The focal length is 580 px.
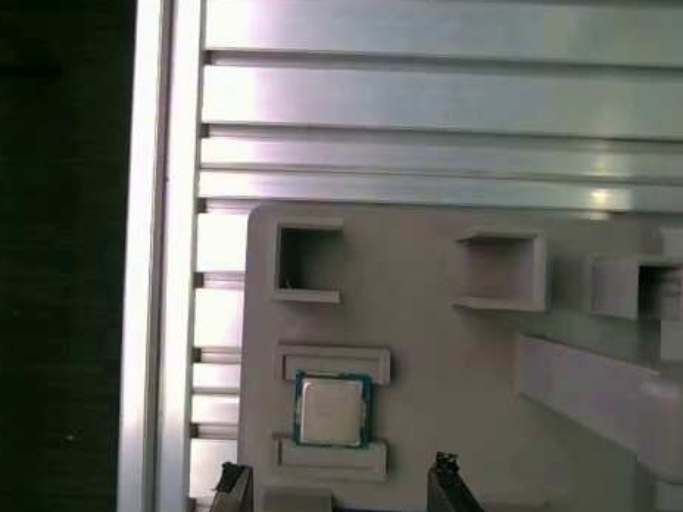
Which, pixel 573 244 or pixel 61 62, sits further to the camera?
pixel 61 62

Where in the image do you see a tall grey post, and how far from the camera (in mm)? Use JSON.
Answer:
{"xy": [639, 405], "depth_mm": 183}

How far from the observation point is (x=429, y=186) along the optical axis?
31.4cm

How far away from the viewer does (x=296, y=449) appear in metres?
0.29

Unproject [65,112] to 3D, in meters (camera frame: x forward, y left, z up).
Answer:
(1.130, 0.553, 0.288)

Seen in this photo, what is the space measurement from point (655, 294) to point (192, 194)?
0.785ft

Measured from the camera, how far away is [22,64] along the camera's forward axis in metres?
1.13

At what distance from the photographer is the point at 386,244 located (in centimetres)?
30.5

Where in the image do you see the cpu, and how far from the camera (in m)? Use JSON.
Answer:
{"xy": [330, 409], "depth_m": 0.287}

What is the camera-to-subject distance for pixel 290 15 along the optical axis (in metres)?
0.31

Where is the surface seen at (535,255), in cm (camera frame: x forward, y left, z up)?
(27.2, -8.8, 0.0)

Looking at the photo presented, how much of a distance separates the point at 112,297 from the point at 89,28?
54.3cm

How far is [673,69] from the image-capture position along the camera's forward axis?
1.060 ft

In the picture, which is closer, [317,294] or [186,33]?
[317,294]

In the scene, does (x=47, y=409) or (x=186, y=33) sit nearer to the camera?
(x=186, y=33)

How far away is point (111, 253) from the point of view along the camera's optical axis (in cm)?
112.5

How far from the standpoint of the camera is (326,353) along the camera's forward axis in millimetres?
290

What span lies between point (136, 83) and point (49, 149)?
95.5 centimetres

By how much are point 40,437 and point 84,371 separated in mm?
157
